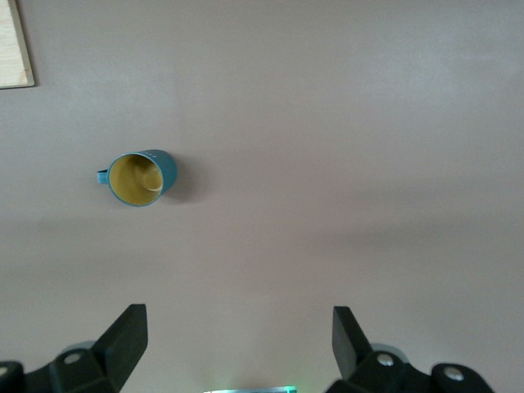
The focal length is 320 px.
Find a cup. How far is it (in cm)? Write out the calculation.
Position in the image: (139, 176)
Endpoints: (114, 195), (169, 154)
Span in the image = √((169 − 114)² + (195 − 154)²) = 69 px
True span ≈ 11.2 cm
Depth = focal length × true span ÷ span in the image = 320 × 11.2 ÷ 69 = 51.9 cm
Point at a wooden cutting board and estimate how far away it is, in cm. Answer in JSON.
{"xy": [15, 67], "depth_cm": 50.4}
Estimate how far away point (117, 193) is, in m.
0.476
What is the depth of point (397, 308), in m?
0.631
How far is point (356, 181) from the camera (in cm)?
57.0
